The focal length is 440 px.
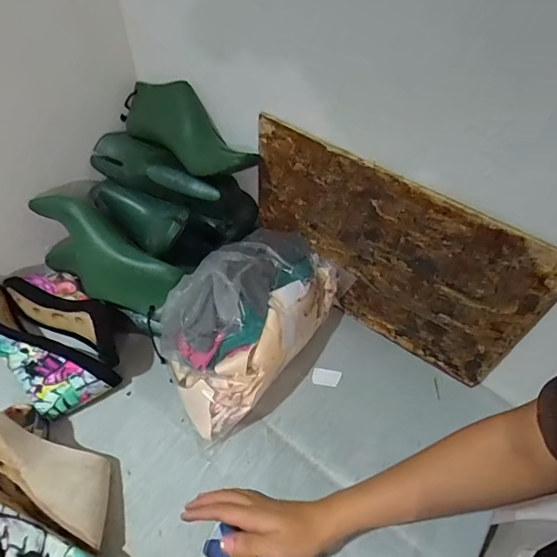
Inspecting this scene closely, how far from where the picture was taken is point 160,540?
466 mm

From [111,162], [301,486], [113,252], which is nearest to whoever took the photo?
[301,486]

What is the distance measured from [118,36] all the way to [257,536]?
0.622 metres

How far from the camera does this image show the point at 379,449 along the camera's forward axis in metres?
0.534

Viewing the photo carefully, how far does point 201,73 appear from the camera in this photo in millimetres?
566

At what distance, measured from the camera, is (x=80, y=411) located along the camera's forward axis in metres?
0.543

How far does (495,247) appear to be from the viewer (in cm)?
42.5

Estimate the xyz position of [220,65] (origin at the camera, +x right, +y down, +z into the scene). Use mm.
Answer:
(-71, -260, 533)

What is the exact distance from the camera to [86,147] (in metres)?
0.630

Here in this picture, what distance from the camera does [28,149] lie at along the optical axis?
564mm

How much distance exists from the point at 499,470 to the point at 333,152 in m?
0.347

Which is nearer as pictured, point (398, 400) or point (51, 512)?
point (51, 512)

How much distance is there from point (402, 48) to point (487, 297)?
0.886 feet

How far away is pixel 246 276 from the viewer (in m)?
0.508

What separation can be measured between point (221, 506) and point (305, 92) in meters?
0.445

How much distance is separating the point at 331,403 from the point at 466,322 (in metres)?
0.199

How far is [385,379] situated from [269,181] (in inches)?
12.27

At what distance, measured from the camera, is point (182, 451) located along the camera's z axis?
1.711 feet

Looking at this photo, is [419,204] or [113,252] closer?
[419,204]

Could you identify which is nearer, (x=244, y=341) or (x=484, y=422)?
(x=484, y=422)

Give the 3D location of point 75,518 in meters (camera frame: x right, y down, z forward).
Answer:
(-0.201, 0.237, 0.430)

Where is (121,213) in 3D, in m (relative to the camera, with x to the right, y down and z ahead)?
(-0.220, -0.091, 0.610)

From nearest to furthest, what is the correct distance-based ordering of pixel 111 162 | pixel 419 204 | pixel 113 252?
1. pixel 419 204
2. pixel 113 252
3. pixel 111 162
